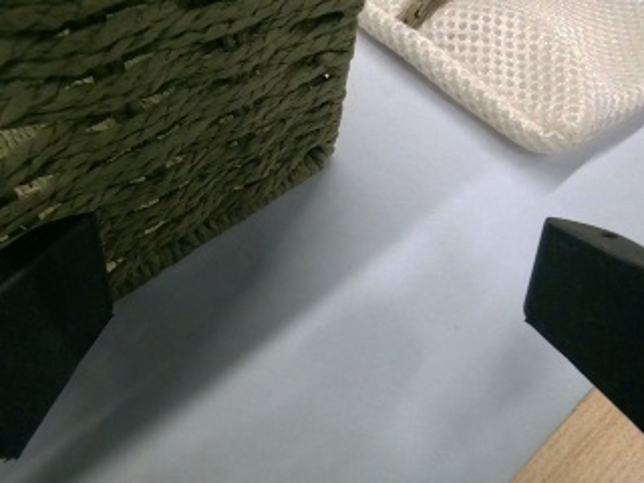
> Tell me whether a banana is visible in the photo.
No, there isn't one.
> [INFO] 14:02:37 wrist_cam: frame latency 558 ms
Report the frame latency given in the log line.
558 ms
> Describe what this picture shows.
Two black gripper fingers frame a pale surface with a dark woven basket-like object at the upper left, a cream mesh-textured item at the upper right and a bit of light wood at the lower right.
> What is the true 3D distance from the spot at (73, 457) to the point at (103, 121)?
79 millimetres
